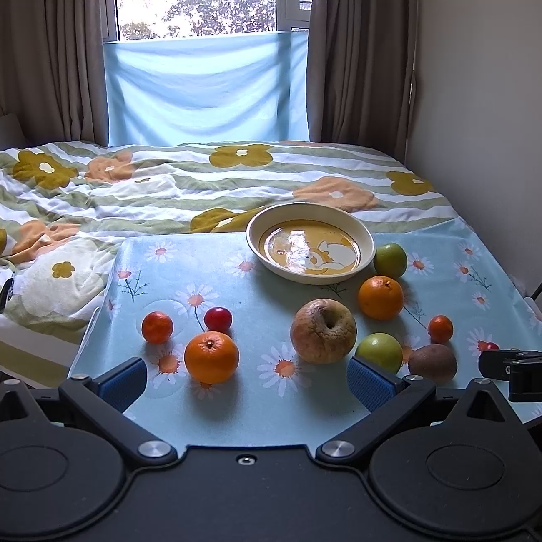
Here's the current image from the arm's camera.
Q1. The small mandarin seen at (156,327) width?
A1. Approx. 3.9 centimetres

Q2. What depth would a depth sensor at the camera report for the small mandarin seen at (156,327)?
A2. Approx. 35.2 centimetres

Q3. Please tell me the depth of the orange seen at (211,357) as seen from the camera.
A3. Approx. 30.6 centimetres

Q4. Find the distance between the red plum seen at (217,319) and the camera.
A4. Approx. 36.9 centimetres

